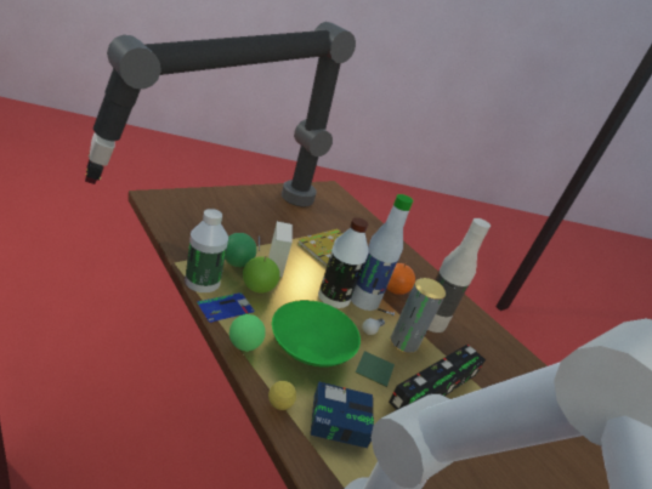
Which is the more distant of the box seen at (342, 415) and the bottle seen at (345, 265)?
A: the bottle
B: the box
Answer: A
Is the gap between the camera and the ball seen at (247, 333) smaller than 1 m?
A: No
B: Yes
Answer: B
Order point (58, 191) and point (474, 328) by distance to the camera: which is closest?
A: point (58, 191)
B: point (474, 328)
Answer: B
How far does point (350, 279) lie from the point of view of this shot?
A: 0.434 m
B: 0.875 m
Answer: B
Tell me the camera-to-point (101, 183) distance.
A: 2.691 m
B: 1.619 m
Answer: A
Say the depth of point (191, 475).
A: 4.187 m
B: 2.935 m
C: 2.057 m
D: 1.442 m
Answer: D
